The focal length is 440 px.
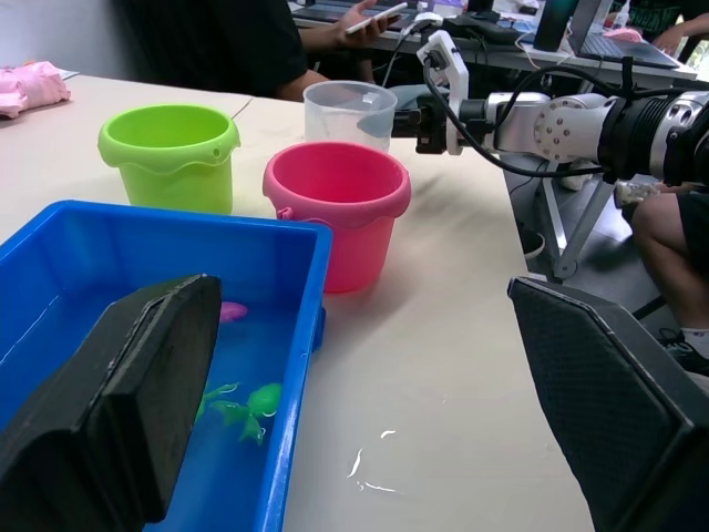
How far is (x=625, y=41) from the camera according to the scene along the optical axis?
1148 millimetres

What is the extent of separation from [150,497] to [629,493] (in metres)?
0.071

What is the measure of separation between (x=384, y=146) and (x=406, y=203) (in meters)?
0.162

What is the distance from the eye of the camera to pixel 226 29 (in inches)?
32.39

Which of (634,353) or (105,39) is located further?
(105,39)

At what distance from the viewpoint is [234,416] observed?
0.248m

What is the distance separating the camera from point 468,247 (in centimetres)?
42.1

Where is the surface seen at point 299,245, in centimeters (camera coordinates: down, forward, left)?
(-1.4, 29.3, 3.3)

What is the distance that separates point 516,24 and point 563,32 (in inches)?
6.89

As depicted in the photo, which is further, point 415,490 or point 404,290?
point 404,290

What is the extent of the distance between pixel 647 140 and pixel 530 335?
0.338 m

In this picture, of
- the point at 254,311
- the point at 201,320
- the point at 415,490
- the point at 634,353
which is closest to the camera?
the point at 634,353

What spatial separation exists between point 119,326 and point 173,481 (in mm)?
27

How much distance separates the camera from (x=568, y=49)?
3.432ft

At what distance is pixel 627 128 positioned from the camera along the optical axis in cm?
35.1

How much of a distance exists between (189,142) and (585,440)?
433 millimetres

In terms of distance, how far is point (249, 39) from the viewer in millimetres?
831

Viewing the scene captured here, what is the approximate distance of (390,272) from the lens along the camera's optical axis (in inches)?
15.23

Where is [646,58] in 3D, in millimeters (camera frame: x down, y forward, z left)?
(-501, 1022, -717)

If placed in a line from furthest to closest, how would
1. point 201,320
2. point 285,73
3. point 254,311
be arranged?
point 285,73
point 254,311
point 201,320

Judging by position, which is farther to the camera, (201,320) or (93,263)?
(93,263)

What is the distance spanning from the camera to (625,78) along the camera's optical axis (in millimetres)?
365

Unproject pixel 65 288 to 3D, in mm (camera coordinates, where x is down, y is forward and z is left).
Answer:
(15, 301, 195)
